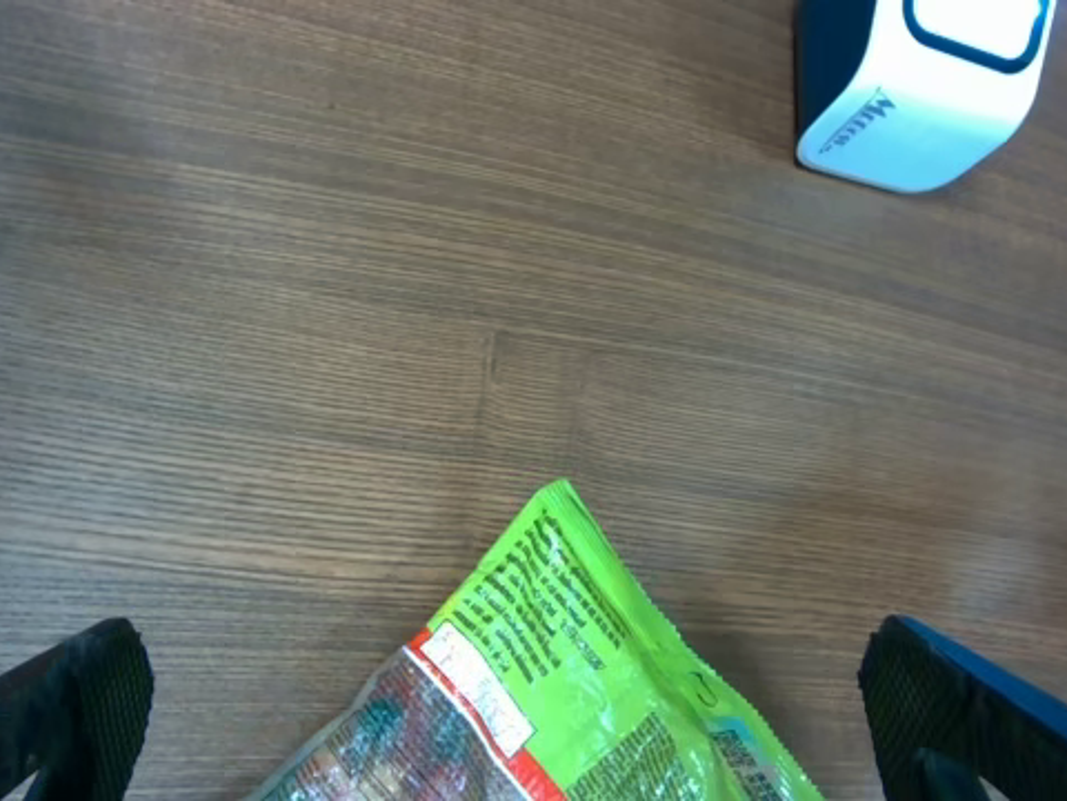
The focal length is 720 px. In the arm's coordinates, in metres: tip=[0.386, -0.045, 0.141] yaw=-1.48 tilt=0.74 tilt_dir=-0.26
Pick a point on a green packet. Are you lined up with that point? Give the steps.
Green packet: at (550, 699)
Spot straight below the gripper: (369, 608)
Gap right in the picture ≈ 0.055 m
Gap up in the picture ≈ -0.027 m
Picture right, in the arm's axes = (cos(yaw), sin(yaw)) = (cos(-1.48), sin(-1.48)) = (0.091, -0.996)
Picture up, in the arm's axes = (-sin(yaw), cos(yaw)) = (0.996, 0.091)
Move = gap right · picture right + gap up · picture up = 0.055 · (0.091, -0.996) + (-0.027) · (0.996, 0.091) = (-0.022, -0.057) m
Goal = tip + move = (0.386, -0.045) + (-0.022, -0.057) = (0.364, -0.102) m
Length of the move = √((-0.022)² + (-0.057)²) = 0.061 m
Lined up (within 0.02 m)? 0.061 ≥ 0.02, so no
